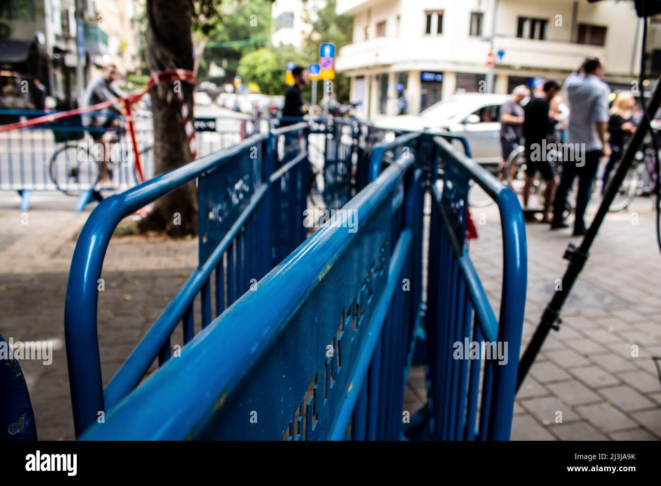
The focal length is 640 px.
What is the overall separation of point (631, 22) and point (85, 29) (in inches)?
1085

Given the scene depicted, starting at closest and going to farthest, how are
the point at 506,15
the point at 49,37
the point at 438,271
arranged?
1. the point at 438,271
2. the point at 506,15
3. the point at 49,37

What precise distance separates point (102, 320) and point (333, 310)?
12.0 ft

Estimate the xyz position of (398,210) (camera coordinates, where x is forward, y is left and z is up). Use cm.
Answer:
(274, -29, 14)

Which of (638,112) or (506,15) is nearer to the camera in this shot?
(638,112)

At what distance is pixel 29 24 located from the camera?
29016 millimetres

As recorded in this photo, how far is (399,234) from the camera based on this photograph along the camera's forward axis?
283 cm

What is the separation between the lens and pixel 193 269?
5.89 m

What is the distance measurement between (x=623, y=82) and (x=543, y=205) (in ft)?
107

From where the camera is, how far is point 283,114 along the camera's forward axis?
31.2ft

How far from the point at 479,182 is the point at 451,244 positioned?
660 mm

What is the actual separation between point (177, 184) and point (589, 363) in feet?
9.96

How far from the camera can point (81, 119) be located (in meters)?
9.66

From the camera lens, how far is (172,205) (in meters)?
6.91

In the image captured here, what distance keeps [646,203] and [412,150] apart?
330 inches

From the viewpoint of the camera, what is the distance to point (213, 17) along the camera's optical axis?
874 centimetres

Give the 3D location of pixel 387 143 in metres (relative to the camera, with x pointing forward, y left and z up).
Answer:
(3.11, -0.28, 0.49)

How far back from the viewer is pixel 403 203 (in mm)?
2994

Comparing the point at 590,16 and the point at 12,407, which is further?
the point at 590,16

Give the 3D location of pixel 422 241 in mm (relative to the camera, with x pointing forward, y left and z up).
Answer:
(3494, -502, 7)

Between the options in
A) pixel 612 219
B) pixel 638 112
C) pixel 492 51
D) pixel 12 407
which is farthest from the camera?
pixel 492 51

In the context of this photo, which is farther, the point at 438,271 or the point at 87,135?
the point at 87,135

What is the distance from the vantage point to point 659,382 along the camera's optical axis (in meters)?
3.78
